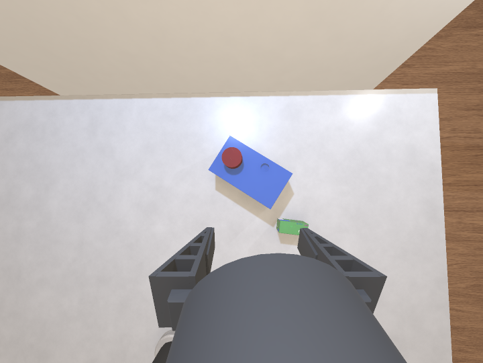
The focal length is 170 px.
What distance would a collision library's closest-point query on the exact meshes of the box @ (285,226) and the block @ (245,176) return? 4 centimeters
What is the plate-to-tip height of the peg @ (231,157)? 2 centimeters
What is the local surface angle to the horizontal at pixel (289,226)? 0°
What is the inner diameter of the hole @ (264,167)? 2 centimeters
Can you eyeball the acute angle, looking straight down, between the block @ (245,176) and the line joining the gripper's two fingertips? 32°
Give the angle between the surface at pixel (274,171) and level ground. 0°
